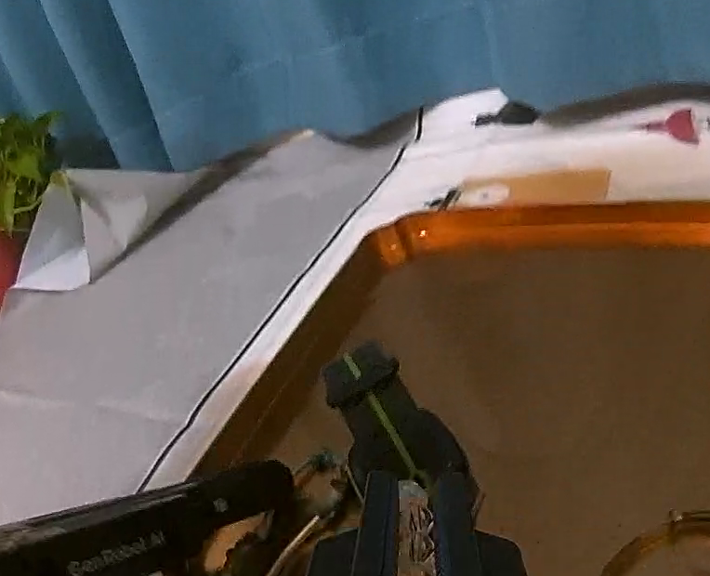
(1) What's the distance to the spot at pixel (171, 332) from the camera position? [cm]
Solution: 40.6 cm
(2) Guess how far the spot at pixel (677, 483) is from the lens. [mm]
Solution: 159 mm
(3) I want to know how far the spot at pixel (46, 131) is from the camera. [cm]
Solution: 64.7 cm
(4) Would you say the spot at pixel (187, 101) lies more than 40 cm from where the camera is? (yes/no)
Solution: yes
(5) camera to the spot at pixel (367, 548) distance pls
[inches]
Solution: 3.6 in
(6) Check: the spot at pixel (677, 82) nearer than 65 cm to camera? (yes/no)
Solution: yes
